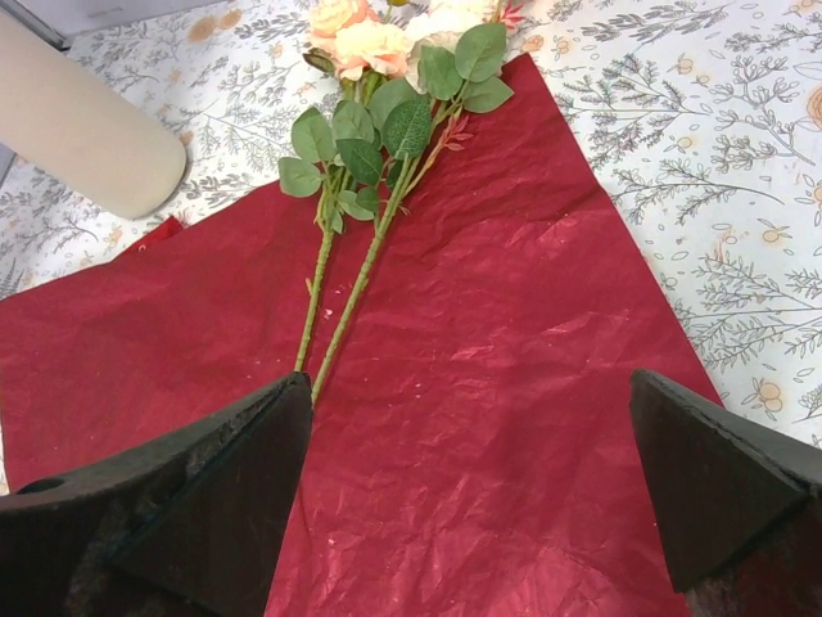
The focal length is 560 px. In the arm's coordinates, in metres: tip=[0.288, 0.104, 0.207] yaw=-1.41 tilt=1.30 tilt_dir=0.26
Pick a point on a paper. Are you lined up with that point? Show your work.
Paper: at (473, 510)
Spot straight below the gripper: (588, 474)
Error right in the image ≈ -0.070 m
Error up in the image ≈ -0.018 m
Image right, in the arm's axes = (cos(yaw), sin(yaw)) = (cos(-1.41), sin(-1.41)) = (0.160, -0.987)
Image up, in the arm's axes = (-sin(yaw), cos(yaw)) = (0.987, 0.160)
Move = error right × image right + error up × image up = -0.070 × (0.160, -0.987) + (-0.018) × (0.987, 0.160) = (-0.029, 0.066) m
Goal = tip + move = (0.288, 0.104) + (-0.029, 0.066) = (0.259, 0.170) m
Length of the move = √((-0.029)² + 0.066²) = 0.072 m
Lined up (within 0.02 m)? 0.072 ≥ 0.02, so no
